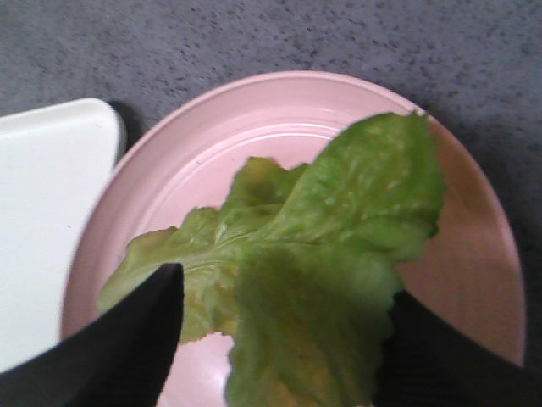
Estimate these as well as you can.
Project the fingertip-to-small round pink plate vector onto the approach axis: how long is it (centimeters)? About 9.7 cm.
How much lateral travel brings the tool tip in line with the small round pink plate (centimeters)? Right 0.6 cm.
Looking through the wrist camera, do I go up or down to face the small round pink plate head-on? Up.
